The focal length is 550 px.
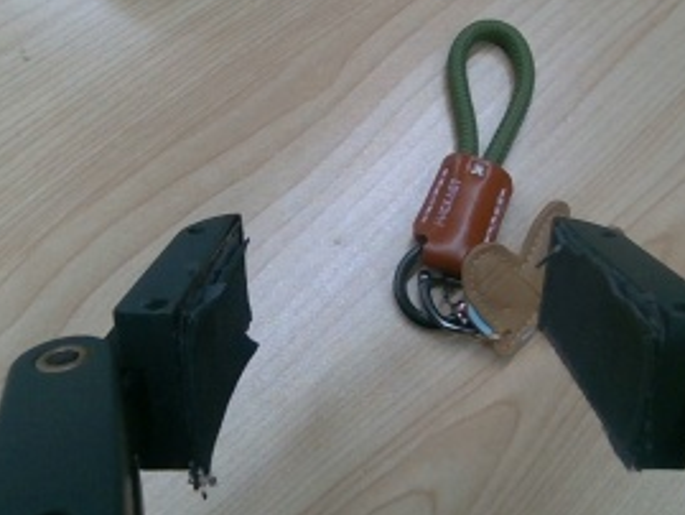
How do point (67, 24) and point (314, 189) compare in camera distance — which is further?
point (67, 24)

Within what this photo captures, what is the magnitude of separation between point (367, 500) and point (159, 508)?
0.06m

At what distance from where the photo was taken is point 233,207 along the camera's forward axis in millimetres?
190

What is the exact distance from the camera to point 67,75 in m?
0.21

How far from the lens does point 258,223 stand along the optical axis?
0.19 m

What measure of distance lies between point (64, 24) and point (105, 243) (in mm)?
96

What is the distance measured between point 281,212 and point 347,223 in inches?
0.90

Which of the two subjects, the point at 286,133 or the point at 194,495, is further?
the point at 286,133

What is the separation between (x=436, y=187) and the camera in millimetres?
182

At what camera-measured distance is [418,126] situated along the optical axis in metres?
0.20

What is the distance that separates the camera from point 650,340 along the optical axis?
7.5cm

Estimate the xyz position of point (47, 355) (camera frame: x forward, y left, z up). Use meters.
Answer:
(0.075, 0.040, -0.013)

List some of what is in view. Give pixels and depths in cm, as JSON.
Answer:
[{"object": "tan heart charm", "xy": [505, 294], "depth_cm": 16.2}, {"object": "keychain", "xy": [467, 215], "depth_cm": 17.4}]

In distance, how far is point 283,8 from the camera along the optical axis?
0.722ft

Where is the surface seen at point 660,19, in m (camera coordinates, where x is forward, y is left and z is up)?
(0.218, -0.128, 0.096)

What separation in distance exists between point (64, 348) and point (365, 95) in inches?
6.12

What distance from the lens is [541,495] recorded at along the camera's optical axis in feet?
0.52
